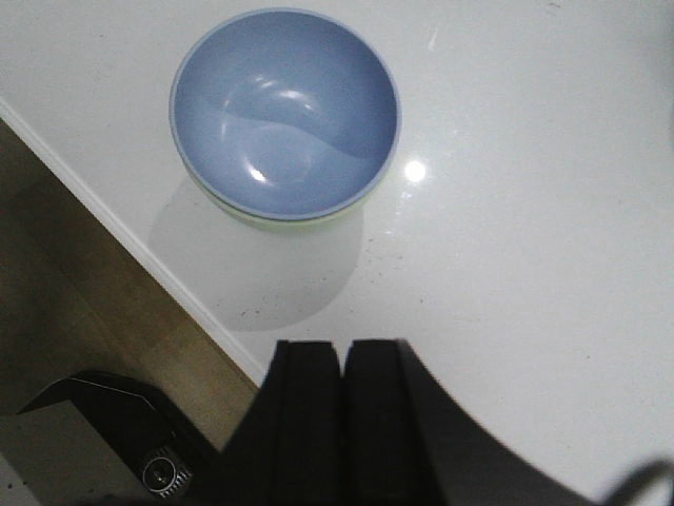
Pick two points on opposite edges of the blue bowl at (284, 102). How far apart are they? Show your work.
Real size ≈ 13.4 cm
Edges: (171, 114), (397, 114)
Size in the image = 397 − 171 = 226 px
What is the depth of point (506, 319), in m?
0.340
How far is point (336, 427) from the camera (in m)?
0.086
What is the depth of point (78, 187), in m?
0.359
